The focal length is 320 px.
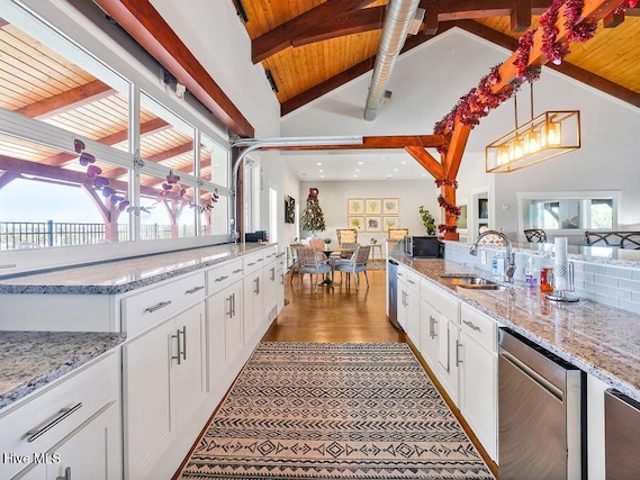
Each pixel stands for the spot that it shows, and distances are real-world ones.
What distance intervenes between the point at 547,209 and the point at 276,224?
5.90 meters

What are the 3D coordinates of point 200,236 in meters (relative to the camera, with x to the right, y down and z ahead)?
(-1.19, -0.03, 3.22)

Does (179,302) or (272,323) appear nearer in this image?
(179,302)

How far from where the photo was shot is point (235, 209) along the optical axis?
414 centimetres

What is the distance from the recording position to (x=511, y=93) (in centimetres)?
346

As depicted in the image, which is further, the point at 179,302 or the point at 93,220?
the point at 93,220

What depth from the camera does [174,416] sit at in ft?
4.91

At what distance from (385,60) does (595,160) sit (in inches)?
221

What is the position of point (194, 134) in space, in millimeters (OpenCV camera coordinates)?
(-1247, -1045, 3189)

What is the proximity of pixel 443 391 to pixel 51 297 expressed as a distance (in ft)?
7.75

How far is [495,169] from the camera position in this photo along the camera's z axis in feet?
15.6

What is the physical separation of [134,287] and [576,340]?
4.99 feet

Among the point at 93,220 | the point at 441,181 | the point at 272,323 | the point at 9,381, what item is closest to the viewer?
the point at 9,381

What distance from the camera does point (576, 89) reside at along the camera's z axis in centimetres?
695

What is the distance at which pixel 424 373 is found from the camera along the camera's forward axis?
2.63 m

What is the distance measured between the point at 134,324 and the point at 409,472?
146 centimetres

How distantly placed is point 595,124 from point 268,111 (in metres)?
6.91

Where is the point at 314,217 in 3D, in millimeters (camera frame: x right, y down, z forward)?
(-195, -736, 10600)

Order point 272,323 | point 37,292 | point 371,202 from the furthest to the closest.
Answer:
1. point 371,202
2. point 272,323
3. point 37,292

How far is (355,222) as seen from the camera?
11.7 meters

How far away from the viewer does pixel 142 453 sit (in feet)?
4.01

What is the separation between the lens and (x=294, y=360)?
2.88 m

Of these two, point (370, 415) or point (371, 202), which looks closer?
point (370, 415)
